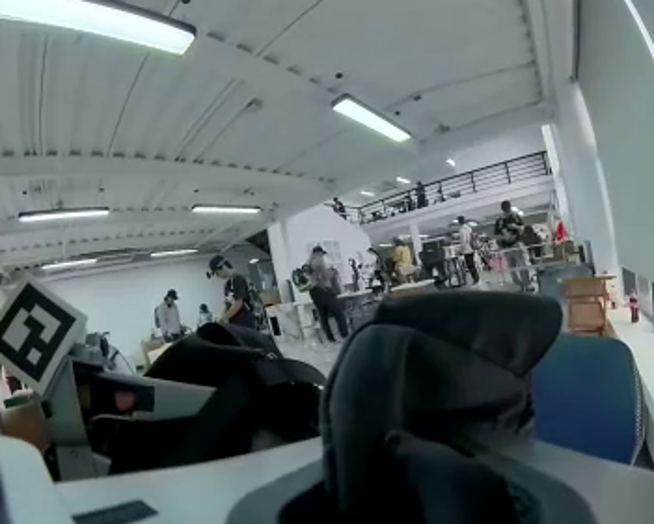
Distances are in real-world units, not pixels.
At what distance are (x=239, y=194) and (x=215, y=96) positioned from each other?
8.644ft

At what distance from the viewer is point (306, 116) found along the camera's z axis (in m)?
2.97

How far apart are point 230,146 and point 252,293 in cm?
171.7

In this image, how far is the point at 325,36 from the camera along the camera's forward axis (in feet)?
6.10

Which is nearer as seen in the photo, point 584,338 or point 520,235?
point 584,338

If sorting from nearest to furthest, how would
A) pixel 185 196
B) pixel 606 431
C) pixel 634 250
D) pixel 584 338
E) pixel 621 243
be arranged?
pixel 606 431 → pixel 584 338 → pixel 634 250 → pixel 621 243 → pixel 185 196

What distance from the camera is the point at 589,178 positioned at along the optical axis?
173.8 centimetres

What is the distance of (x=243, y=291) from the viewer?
10.401 ft

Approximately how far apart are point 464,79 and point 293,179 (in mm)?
2965

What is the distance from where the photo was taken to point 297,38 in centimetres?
185.8

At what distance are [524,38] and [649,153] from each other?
5.778 feet

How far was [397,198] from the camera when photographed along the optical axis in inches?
225.56

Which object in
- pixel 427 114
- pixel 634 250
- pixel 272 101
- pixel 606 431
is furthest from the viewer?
pixel 427 114

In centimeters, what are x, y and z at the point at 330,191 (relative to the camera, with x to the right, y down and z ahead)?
(3.6, -125.4, 506.6)

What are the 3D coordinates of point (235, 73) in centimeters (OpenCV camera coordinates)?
(-78.2, -143.6, 207.6)

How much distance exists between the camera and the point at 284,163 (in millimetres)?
4112

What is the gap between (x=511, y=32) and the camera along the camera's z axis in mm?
1658

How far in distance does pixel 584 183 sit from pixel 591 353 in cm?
228.3

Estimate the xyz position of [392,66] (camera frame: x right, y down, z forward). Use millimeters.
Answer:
(469, -1763, 2232)

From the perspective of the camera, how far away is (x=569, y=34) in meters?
1.24

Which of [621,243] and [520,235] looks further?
[520,235]

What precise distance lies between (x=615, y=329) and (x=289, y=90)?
126.85 inches
